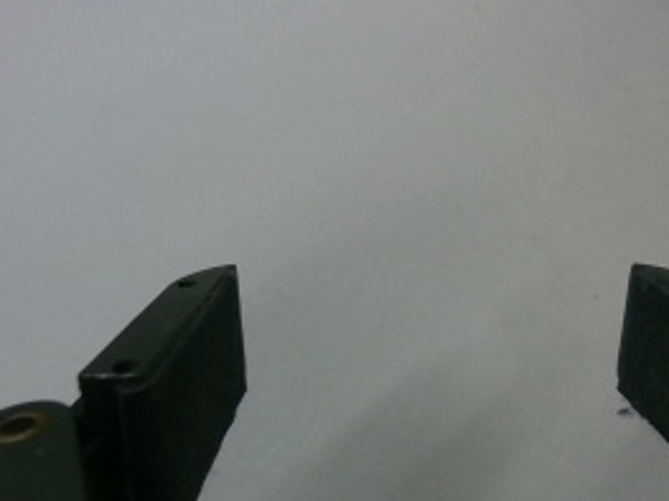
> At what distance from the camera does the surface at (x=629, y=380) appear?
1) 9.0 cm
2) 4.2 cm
1)
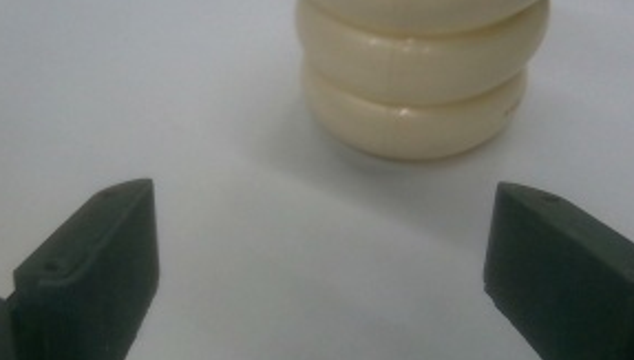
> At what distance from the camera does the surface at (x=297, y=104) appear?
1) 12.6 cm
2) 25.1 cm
2)
